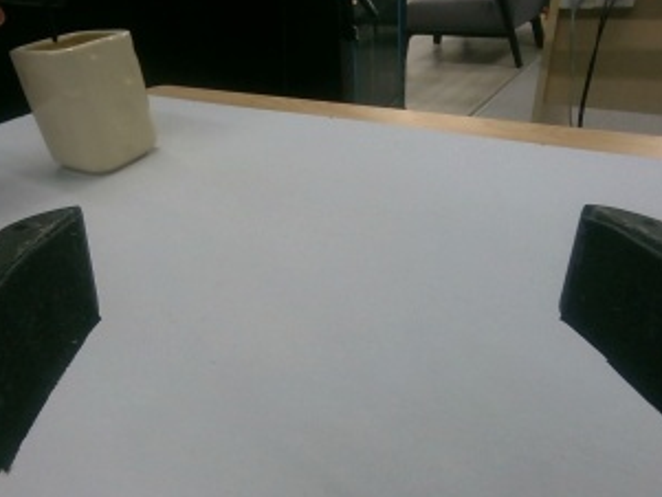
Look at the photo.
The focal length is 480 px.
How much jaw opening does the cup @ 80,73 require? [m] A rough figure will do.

0.10

